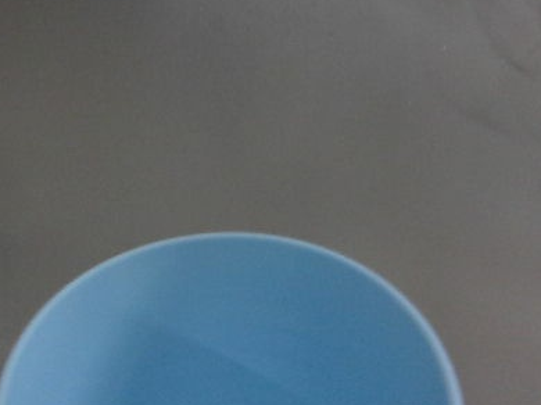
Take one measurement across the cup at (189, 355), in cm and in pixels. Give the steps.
Physical span ≈ 11.0 cm
Edge pixels: (10, 355), (447, 355)
Span in the image = 447 - 10 = 437 px
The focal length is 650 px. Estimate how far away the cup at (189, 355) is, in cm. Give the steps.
Distance = focal length * physical span / span in the image = 650 * 11.0 / 437 = 16.4 cm
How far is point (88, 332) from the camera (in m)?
0.15
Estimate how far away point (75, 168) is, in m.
0.25
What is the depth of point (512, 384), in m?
0.38
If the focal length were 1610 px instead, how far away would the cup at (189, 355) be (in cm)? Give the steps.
Distance = focal length * physical span / span in the image = 1610 * 11.0 / 437 = 40.5 cm
